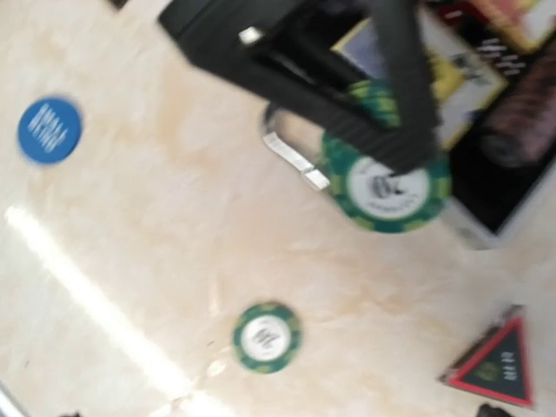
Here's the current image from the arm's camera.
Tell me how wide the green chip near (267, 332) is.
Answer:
Looks like 4 cm.
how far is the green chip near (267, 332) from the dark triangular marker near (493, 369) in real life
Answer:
About 14 cm, straight-line.
